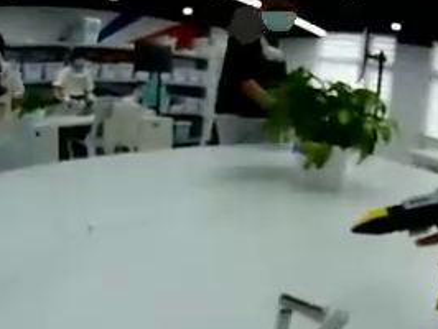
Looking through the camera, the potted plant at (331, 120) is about 3.0 ft away.
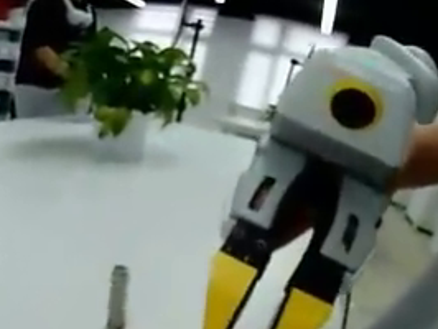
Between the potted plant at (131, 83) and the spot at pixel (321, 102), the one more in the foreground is the spot at pixel (321, 102).
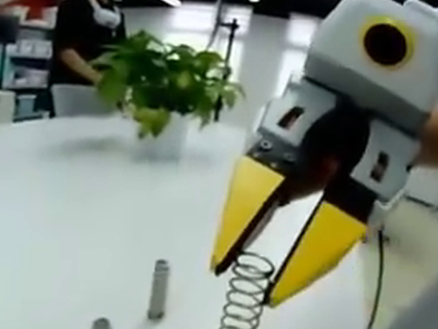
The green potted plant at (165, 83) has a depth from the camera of 2.8 ft.
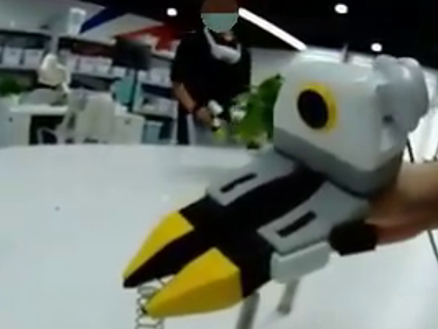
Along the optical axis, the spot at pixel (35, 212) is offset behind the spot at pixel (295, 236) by 1.1 ft.
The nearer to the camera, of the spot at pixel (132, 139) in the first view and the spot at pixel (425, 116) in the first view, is the spot at pixel (132, 139) in the first view.
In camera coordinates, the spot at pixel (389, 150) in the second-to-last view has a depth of 0.6 ft.
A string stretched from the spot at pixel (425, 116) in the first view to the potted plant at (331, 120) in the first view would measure 13.5 ft.
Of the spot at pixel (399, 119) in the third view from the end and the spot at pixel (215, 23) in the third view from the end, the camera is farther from the spot at pixel (215, 23) in the third view from the end.
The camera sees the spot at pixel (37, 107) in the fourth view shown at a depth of 9.1 ft.
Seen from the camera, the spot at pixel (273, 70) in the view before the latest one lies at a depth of 15.6 ft.
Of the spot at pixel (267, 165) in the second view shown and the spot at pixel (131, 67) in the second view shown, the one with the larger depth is the spot at pixel (131, 67) in the second view shown.
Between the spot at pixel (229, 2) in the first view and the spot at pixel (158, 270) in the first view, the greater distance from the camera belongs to the spot at pixel (229, 2) in the first view.
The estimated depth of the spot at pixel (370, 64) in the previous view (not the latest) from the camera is 0.6 ft.
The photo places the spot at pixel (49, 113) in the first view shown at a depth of 10.6 ft.
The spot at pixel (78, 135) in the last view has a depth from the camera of 9.1 ft.
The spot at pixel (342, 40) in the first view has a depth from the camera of 16.3 ft.
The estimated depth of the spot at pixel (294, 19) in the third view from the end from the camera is 15.1 ft.
